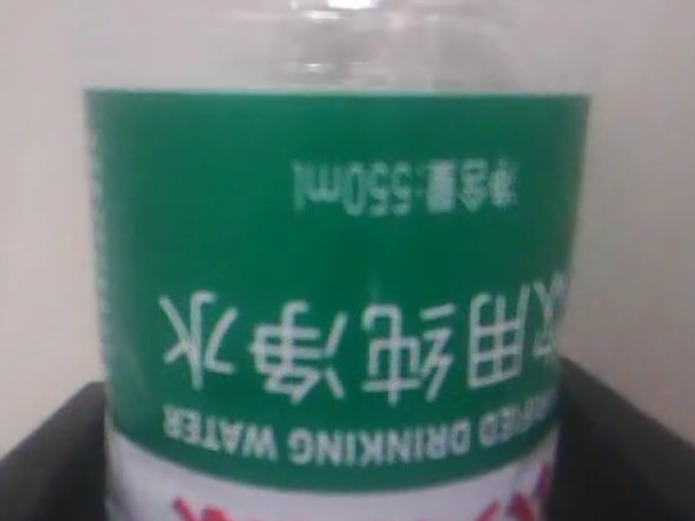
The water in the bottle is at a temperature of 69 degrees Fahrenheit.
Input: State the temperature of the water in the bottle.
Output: The water is at 69 degrees Fahrenheit.
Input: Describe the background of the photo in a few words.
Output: A plain, pale, blurry background.
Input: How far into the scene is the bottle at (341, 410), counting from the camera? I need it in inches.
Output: About 3.2 inches
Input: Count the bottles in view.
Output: There is one bottle.
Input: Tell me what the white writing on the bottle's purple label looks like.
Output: The label with white writing is mainly green, not purple, and its writing is upside down in Chinese and English.
